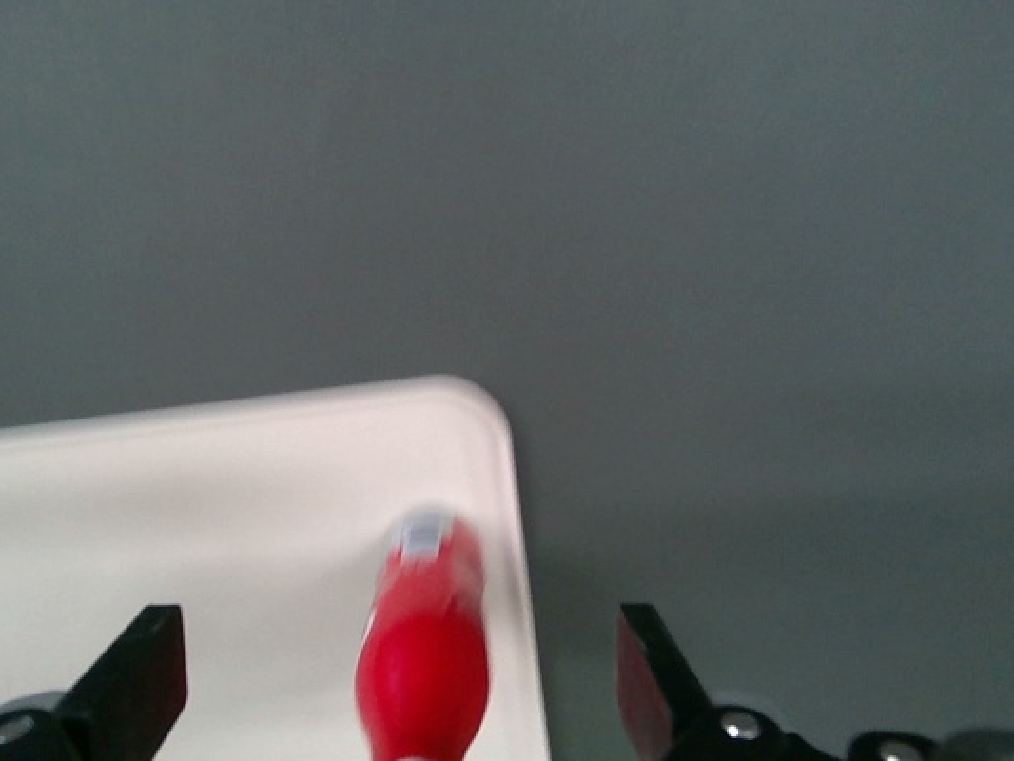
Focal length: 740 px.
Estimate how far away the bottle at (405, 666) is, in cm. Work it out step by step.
Actual span ≈ 4.9 cm
Edge pixels: (356, 666), (489, 666)
Apparent span = 489 - 356 = 133 px
Depth = focal length * actual span / apparent span = 740 * 4.9 / 133 = 27.3 cm
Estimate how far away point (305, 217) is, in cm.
34.9
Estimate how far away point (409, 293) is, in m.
0.356
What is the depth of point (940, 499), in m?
0.375
